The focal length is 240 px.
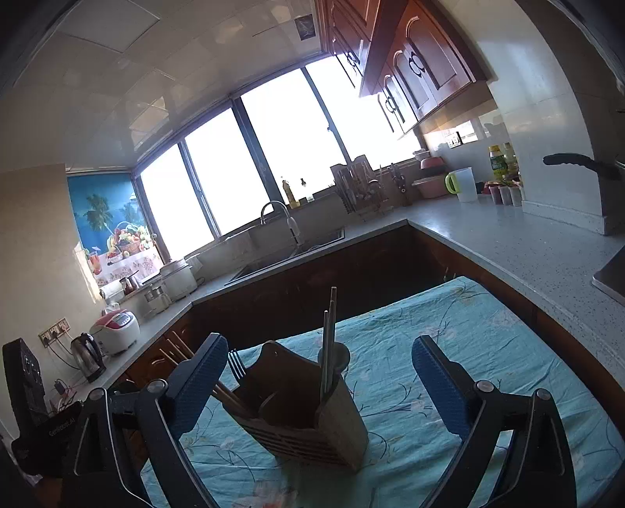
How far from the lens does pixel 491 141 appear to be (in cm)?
82.3

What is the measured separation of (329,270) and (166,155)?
2006 millimetres

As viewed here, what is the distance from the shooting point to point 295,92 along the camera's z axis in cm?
163.0

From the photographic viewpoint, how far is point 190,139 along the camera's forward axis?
181.6 centimetres

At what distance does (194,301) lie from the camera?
1436 mm

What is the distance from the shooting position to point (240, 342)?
4.882 feet

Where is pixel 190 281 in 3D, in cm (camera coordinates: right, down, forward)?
(-103.8, 10.8, 176.9)

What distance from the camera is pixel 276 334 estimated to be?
1.441 m

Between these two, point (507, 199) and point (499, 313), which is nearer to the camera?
point (499, 313)

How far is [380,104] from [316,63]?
0.740 m

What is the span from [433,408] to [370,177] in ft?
4.740

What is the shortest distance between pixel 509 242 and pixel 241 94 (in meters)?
2.194

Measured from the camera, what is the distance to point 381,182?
4.839ft

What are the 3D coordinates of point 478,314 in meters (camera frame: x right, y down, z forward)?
(0.315, 0.090, 0.390)

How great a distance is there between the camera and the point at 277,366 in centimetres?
26.7

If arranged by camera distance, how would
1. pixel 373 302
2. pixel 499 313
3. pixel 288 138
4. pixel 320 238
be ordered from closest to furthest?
pixel 499 313 → pixel 373 302 → pixel 320 238 → pixel 288 138

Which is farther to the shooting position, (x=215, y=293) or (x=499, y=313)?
(x=215, y=293)

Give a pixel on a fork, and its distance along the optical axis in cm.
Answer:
(236, 365), 29.8 cm
